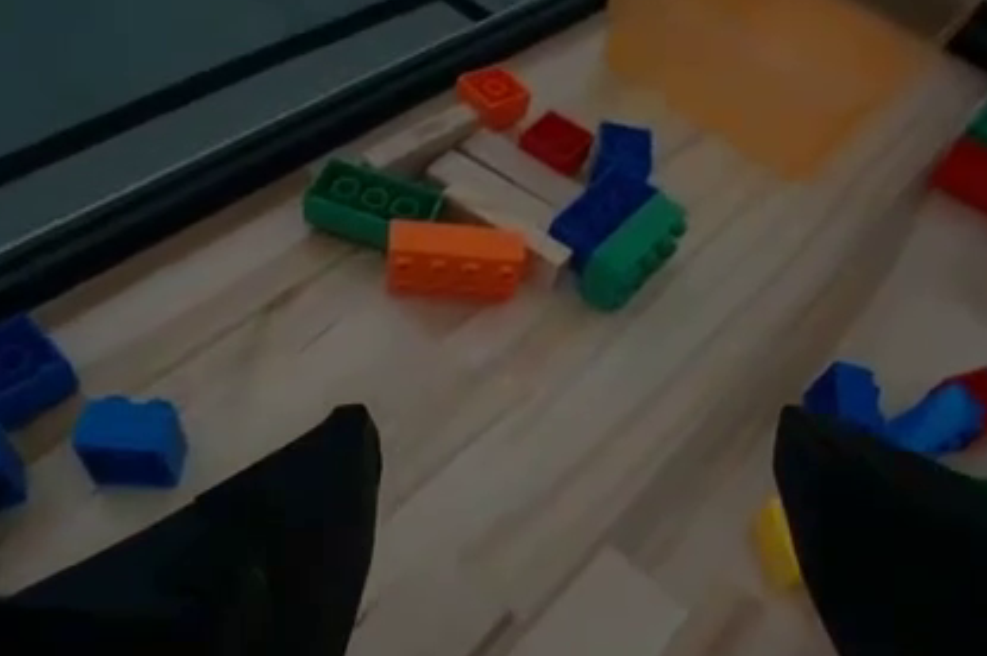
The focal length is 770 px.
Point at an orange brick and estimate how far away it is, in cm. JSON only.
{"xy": [491, 86], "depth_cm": 45.7}
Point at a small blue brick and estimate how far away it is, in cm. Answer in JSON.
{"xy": [129, 440], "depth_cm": 27.9}
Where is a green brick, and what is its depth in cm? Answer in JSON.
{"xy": [357, 198], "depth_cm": 38.8}
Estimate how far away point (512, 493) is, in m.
0.328
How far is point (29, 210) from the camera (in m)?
1.423
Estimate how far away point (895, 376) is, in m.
0.404
